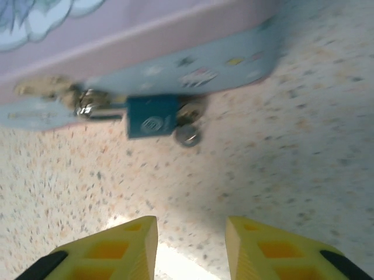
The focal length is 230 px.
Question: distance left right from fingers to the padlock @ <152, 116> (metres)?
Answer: 0.019 to the left

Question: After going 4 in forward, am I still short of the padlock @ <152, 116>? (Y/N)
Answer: N

